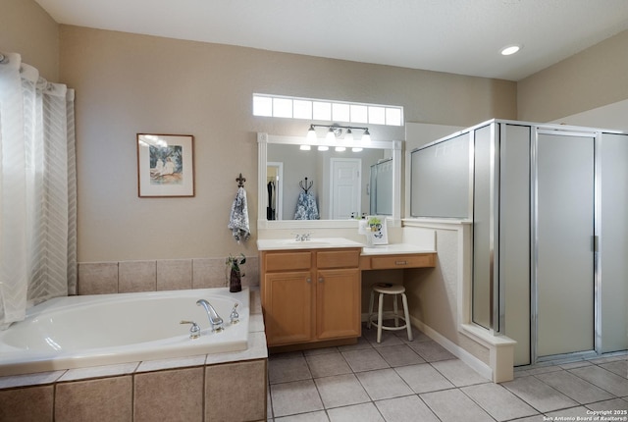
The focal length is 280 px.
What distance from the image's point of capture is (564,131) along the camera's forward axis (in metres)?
2.12

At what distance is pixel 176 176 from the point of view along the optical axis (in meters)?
2.53

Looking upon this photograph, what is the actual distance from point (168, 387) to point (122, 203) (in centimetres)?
175

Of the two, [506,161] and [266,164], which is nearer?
[506,161]

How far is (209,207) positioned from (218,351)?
145cm

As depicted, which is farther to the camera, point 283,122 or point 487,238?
point 283,122

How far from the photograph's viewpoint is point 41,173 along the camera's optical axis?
2.11 metres

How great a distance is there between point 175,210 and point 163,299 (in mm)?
782

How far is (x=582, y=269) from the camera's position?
219 centimetres

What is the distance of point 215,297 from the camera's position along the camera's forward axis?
2.27m

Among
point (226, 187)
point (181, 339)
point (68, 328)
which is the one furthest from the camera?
point (226, 187)

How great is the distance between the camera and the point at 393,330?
2652mm

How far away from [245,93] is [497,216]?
2378 millimetres

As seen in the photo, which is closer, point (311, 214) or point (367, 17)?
point (367, 17)

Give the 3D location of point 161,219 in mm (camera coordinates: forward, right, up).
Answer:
(2521, -1385, -76)

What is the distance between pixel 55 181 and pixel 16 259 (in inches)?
29.0

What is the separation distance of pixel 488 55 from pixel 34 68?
3805 mm

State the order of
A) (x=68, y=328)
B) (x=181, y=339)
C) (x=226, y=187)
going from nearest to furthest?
(x=181, y=339)
(x=68, y=328)
(x=226, y=187)

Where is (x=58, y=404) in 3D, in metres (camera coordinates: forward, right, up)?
(1.24, -1.14, -0.87)

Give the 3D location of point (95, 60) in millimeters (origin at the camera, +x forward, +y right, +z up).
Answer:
(2371, -1863, 1285)

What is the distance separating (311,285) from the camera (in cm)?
230

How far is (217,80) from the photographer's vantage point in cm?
259

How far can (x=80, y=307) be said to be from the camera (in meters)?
2.04
